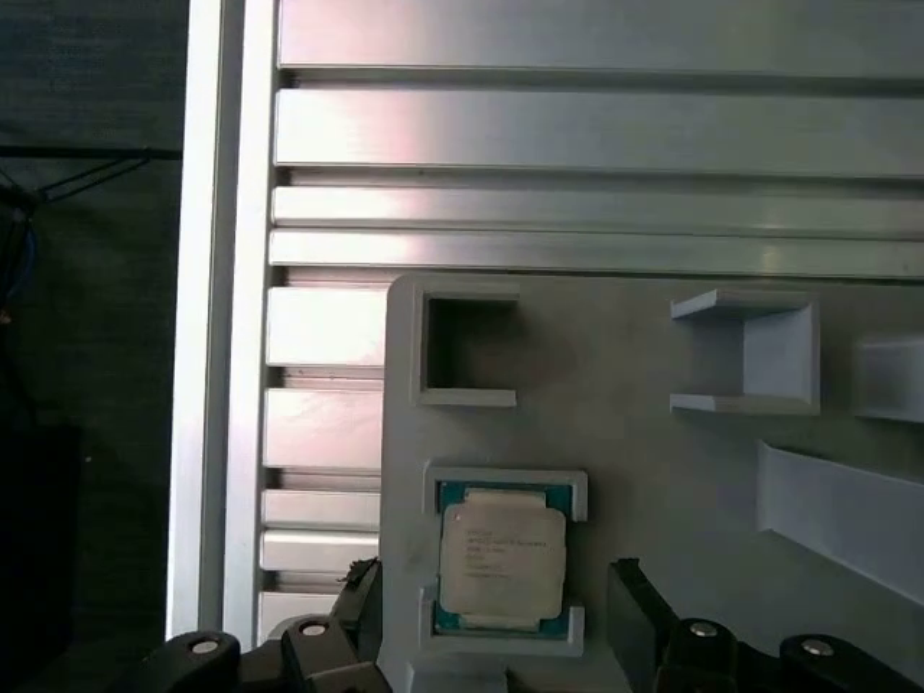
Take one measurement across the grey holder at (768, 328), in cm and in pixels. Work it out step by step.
Physical size ≈ 3.8 cm
Edge pixels: (744, 414), (746, 290)
Apparent size = √((746 - 744)² + (414 - 290)²) = 124 px
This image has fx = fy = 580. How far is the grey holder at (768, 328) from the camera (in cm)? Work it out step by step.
Distance from the camera = focal length × physical size / apparent size = 580 × 3.8 / 124 = 17.8 cm
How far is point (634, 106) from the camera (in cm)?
22.4
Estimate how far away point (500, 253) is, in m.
0.224
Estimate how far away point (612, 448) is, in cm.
21.4
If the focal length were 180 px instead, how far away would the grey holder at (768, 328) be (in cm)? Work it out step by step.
Distance from the camera = focal length × physical size / apparent size = 180 × 3.8 / 124 = 5.5 cm
